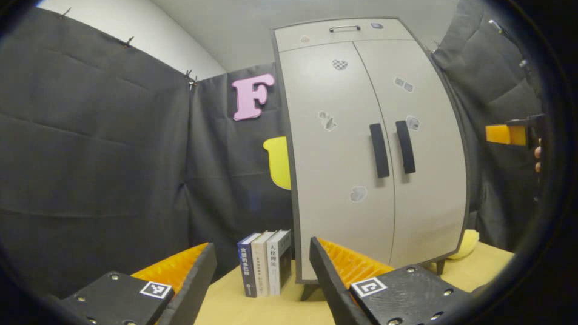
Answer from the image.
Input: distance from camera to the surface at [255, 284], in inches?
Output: 22.7 inches.
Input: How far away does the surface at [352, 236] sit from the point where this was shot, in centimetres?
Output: Estimated at 47.6 centimetres.
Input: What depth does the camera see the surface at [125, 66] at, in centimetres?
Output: 65.4 centimetres from the camera.
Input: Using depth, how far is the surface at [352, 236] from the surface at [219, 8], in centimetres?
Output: Around 269.5 centimetres, point to point.
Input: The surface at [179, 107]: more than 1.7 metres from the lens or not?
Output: no
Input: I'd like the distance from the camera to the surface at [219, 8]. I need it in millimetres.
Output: I'd say 1486 millimetres.
